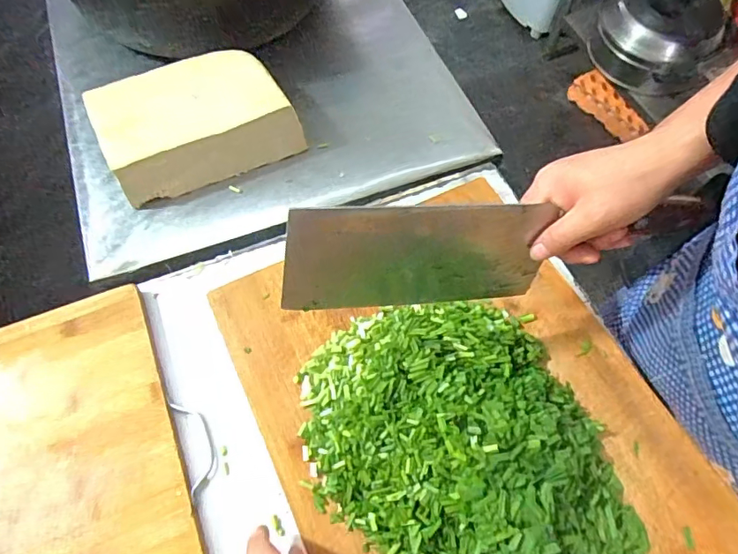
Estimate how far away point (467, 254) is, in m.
0.37
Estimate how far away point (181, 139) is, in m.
0.55
